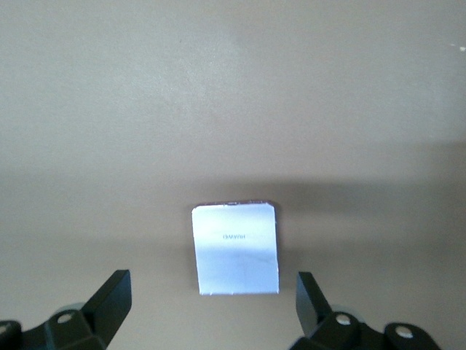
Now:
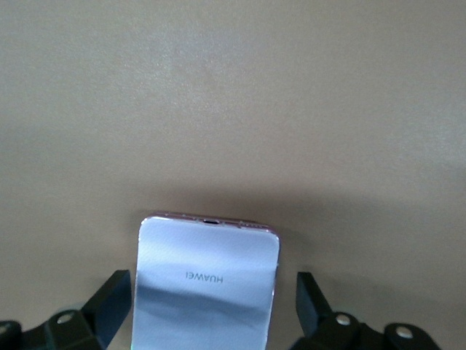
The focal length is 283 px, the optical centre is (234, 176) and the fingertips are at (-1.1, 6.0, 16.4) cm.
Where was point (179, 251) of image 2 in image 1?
[217, 224]
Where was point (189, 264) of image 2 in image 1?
[224, 230]
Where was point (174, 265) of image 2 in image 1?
[215, 232]
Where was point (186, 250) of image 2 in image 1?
[220, 222]
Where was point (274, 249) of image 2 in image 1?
[272, 214]
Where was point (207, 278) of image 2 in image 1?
[236, 236]
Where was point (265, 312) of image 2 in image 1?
[273, 251]
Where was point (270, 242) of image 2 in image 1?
[269, 210]
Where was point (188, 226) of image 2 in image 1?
[219, 208]
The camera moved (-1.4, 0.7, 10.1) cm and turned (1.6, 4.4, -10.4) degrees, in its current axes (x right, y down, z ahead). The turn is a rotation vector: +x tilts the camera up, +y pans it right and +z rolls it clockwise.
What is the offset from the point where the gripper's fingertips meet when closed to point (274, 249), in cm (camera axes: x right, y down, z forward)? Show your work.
Match in image 1: (272, 214)
Lens distortion: small, but the parallax is too slight for a reliable depth
Depth ≈ 14.4 cm
Right of the camera = (x − centre x) × depth ÷ focal length = (274 − 234) × 14.4 ÷ 283 = 2.0 cm
Down from the camera = (y − centre y) × depth ÷ focal length = (249 − 176) × 14.4 ÷ 283 = 3.7 cm
From the fingertips = (right, down, depth) − fingertips = (2.0, 3.7, 14.4) − (-1.1, 6.0, 16.4) = (3.1, -2.3, -2.0) cm
Would the fingertips close on that exact spot? no
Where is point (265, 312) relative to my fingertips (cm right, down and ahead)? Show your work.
Match in image 1: (273, 251)
Lens distortion: small
With the camera's turn undone = (273, 251) rotated by (-1.6, -4.4, 10.4) degrees = (237, 263)
Disparity in y = 263 − 312 = -49 px
Pixels from centre = 263 − 176 = 87 px
Depth = (focal length × move down − pixels from centre × move ahead) ÷ disparity = (283 × 0.7 − 87 × 10.1) ÷ (-49) = (198.1 − 878.7) ÷ (-49) = -680.6 ÷ (-49) = 13.9 cm
Right of the camera = (x − centre x) × depth ÷ focal length = (265 − 234) × 13.9 ÷ 283 = 1.5 cm
Down from the camera = (y − centre y) × depth ÷ focal length = (312 − 176) × 13.9 ÷ 283 = 6.7 cm
From the fingertips = (right, down, depth) − fingertips = (1.5, 6.7, 13.9) − (-1.1, 6.0, 16.4) = (2.6, 0.7, -2.5) cm
Would the fingertips close on that exact spot? maybe
